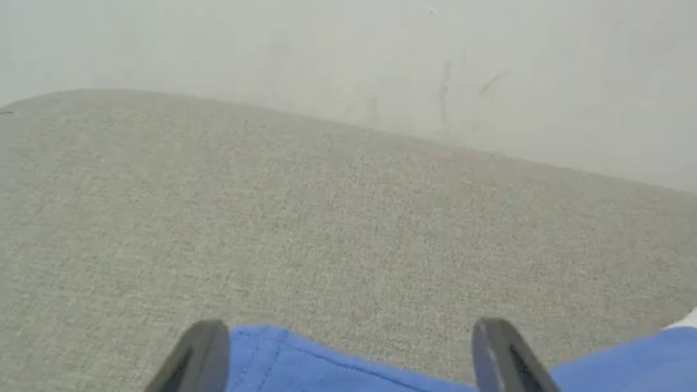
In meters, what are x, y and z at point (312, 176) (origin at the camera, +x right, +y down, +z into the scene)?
(-0.020, -0.010, 0.336)

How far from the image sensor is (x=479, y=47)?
519 mm

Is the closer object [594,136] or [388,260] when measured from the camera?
[388,260]

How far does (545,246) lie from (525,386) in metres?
0.220

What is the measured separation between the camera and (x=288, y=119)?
16.40 inches

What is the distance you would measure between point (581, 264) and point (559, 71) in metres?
0.274

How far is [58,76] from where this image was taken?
0.598 meters

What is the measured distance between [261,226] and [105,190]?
0.270 ft

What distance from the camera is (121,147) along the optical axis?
35.3 cm

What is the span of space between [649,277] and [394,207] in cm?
12.4

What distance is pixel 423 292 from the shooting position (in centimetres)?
25.6

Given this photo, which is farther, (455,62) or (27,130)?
(455,62)

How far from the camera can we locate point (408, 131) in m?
0.570

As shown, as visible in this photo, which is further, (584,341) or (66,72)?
(66,72)

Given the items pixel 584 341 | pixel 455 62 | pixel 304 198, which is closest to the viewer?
pixel 584 341

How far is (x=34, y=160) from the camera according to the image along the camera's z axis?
0.337 metres

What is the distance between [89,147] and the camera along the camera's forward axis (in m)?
0.352

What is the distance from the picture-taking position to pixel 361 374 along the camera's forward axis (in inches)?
8.27

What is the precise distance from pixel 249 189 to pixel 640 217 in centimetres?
21.3

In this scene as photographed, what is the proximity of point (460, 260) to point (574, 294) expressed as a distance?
51 mm

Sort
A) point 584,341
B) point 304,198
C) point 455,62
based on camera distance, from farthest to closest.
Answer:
point 455,62 > point 304,198 > point 584,341

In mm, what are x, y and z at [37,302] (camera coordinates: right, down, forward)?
(-118, 40, 239)

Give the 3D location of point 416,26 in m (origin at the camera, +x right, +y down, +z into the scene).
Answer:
(0.054, -0.137, 0.519)
